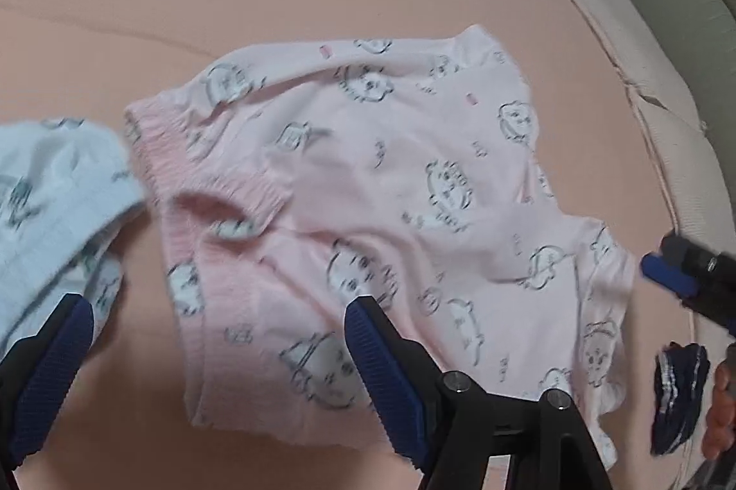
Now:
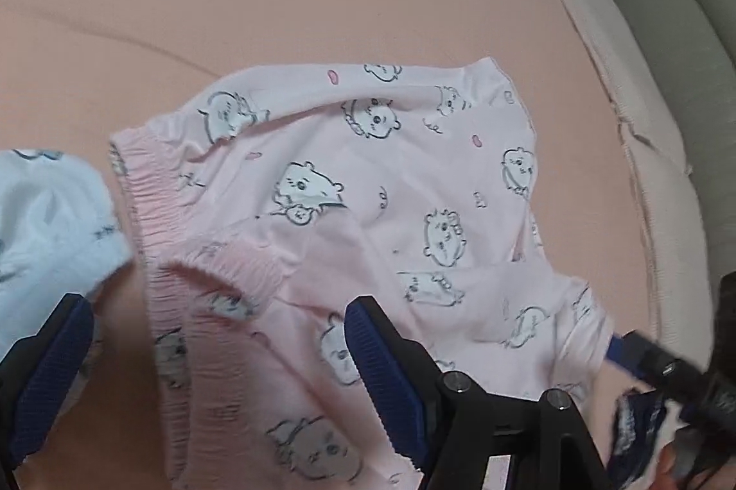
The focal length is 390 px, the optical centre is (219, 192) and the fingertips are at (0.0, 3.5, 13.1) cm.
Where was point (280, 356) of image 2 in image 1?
[289, 279]
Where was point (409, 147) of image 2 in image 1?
[404, 107]
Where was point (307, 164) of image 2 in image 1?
[306, 125]
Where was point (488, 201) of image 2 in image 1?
[488, 150]
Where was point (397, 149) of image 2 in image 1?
[392, 110]
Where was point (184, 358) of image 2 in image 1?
[197, 285]
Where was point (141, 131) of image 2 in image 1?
[152, 100]
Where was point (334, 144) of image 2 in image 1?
[330, 108]
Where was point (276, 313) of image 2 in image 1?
[283, 244]
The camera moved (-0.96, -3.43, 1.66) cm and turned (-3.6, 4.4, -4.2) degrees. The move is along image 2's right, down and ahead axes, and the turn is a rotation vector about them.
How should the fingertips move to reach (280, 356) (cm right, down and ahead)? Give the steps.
Same point in image 1: (289, 279)
Lens distortion: too large to triangulate
Depth by eye ≈ 14.4 cm
Right of the camera ≈ 2.4 cm
Down from the camera ≈ 6.6 cm
Offset = (right, down, depth) - fingertips = (2.4, 6.6, 14.4) - (0.0, 3.5, 13.1) = (2.4, 3.1, 1.3) cm
Would the fingertips close on that exact spot? no
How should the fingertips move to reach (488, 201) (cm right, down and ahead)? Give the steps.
Same point in image 1: (488, 150)
Lens distortion: too large to triangulate
Depth by eye ≈ 21.7 cm
Right of the camera ≈ 18.1 cm
Down from the camera ≈ 0.6 cm
Offset = (right, down, depth) - fingertips = (18.1, 0.6, 21.7) - (0.0, 3.5, 13.1) = (18.1, -2.9, 8.6) cm
Would the fingertips close on that exact spot? no
